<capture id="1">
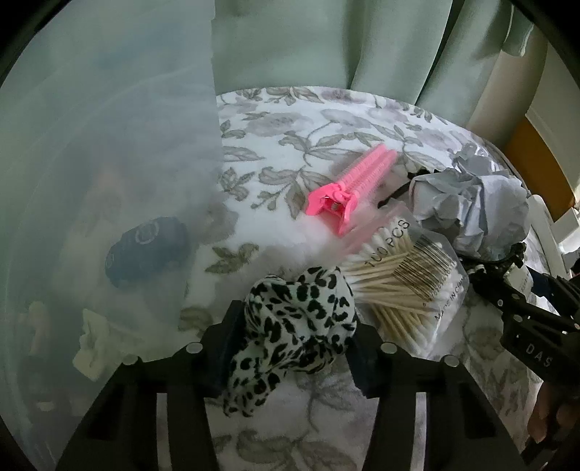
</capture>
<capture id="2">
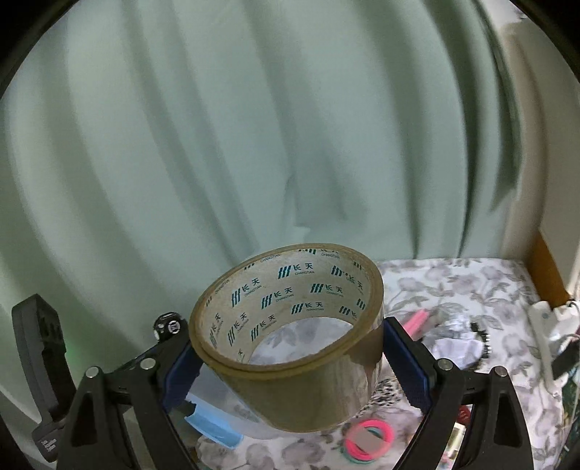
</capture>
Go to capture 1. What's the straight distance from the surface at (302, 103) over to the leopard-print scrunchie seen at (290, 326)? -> 29.1 cm
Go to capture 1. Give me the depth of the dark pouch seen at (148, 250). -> 12.7 cm
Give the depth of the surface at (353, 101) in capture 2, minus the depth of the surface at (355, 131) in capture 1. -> 8.0 cm
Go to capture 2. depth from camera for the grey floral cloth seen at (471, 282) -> 37.1 cm
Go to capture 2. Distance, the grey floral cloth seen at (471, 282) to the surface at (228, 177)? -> 57.0 cm
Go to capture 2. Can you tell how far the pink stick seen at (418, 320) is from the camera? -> 34.7 cm
